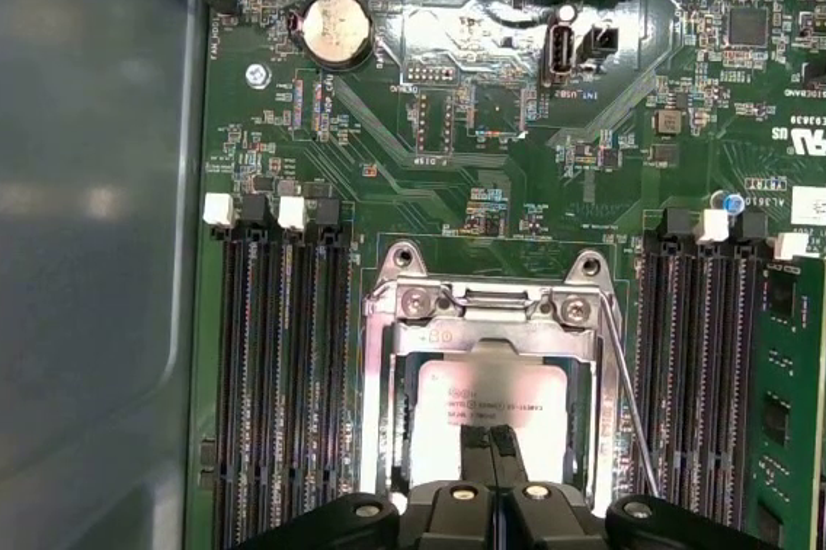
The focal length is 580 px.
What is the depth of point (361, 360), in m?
0.171
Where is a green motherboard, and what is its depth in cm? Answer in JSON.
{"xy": [537, 105], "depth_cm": 17.2}
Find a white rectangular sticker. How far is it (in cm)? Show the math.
Location: (812, 201)
Opposite edges: (813, 186), (813, 224)
Apparent size = 224 - 186 = 38 px
Physical size ≈ 1.1 cm
Distance from the camera = focal length × physical size / apparent size = 580 × 1.1 / 38 = 16.8 cm
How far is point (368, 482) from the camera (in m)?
0.170
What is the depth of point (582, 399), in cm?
16.7
